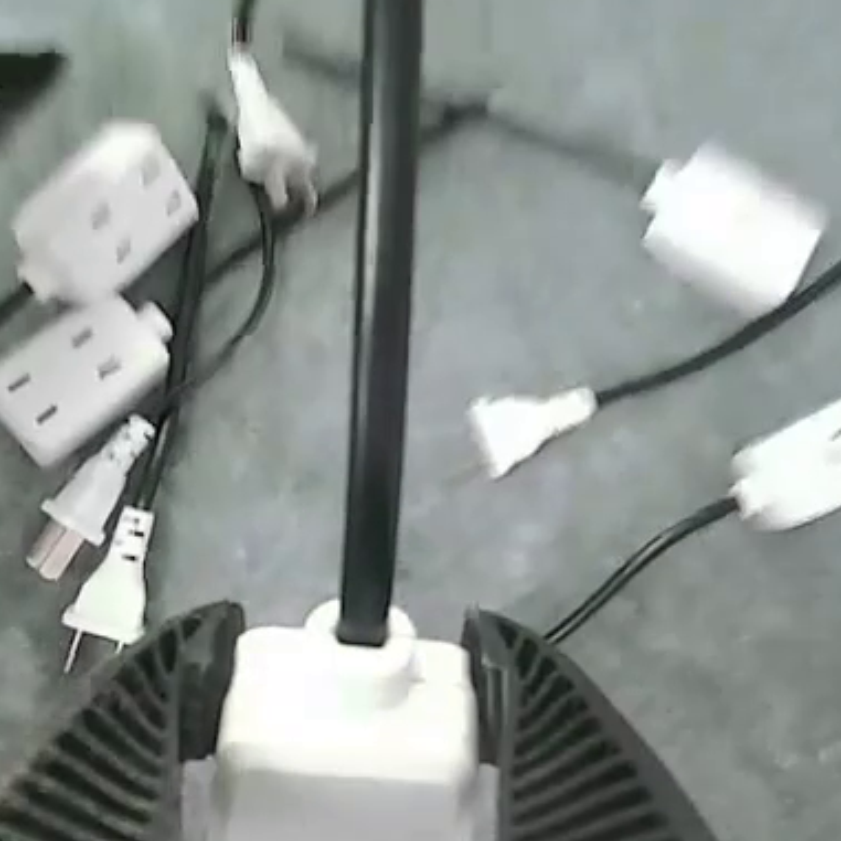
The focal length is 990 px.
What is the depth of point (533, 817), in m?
0.094
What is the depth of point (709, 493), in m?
0.337
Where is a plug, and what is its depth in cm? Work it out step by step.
Location: (528, 427)
Opposite edges: (478, 442), (595, 396)
Apparent size = √((595 - 478)² + (442 - 396)²) = 126 px
Actual size ≈ 4.4 cm
Distance = focal length × actual size / apparent size = 990 × 4.4 / 126 = 34.6 cm
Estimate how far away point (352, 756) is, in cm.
11.1
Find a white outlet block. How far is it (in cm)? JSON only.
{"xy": [338, 797], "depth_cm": 11.2}
